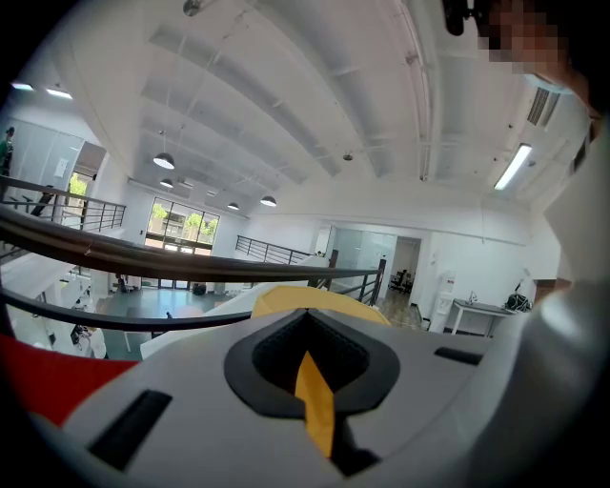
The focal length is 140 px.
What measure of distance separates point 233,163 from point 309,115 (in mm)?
2836

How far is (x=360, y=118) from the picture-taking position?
2.323 metres

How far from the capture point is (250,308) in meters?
1.911

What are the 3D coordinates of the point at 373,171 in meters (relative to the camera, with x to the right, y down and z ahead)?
(1.883, -1.900, 3.551)

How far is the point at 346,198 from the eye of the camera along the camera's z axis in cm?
427.0

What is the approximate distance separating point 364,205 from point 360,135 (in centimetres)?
196.4

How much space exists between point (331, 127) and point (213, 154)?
133.72 inches

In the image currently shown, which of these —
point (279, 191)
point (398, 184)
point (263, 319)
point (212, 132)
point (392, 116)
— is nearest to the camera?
point (263, 319)

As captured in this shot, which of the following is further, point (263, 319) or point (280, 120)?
point (280, 120)

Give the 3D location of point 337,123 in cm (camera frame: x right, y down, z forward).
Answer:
(69.5, -246.1, 252.0)

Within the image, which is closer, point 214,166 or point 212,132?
point 212,132

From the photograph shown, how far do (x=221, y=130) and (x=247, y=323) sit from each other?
418.4cm

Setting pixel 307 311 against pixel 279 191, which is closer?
pixel 307 311

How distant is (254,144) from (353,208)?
3324 mm

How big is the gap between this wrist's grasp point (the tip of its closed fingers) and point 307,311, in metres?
0.012

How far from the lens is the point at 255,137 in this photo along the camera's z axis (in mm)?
3106

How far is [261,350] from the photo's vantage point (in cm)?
6.1

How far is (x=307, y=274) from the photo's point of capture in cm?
76.8

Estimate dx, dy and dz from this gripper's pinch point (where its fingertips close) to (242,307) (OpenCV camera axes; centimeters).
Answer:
(-90.9, 92.7, 176.7)

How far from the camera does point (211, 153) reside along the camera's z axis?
11.311 feet

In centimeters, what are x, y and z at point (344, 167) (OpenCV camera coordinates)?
(116.6, -213.9, 391.2)

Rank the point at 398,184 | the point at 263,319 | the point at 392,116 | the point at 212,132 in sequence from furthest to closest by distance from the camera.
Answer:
the point at 398,184 → the point at 212,132 → the point at 392,116 → the point at 263,319

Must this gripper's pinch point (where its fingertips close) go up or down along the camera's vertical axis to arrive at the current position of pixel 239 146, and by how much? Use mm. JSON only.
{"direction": "up", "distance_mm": 2448}

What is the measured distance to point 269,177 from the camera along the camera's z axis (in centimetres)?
477.3

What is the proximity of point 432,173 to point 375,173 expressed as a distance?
160.4 cm

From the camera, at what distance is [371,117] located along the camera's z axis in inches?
87.62

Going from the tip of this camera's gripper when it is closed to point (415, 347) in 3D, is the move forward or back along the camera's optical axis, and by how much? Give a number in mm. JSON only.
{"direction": "back", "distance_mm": 62}
